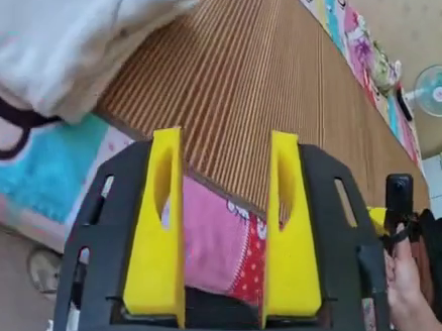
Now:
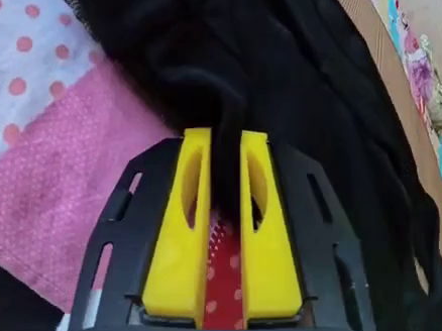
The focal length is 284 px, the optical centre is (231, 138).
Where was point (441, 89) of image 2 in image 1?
[382, 58]
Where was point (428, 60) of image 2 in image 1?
[366, 36]
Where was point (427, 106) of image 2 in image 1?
[371, 76]
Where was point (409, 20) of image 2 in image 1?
out of view
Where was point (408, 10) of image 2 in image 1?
out of view
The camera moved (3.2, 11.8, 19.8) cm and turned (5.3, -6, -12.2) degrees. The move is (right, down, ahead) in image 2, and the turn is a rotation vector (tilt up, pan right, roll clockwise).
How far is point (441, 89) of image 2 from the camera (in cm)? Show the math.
Same point in image 1: (382, 58)
Lens distortion: too large to triangulate
Estimated depth ≈ 108.6 cm
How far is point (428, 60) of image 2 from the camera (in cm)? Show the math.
Same point in image 1: (366, 36)
Lens distortion: too large to triangulate
Estimated depth ≈ 105.7 cm
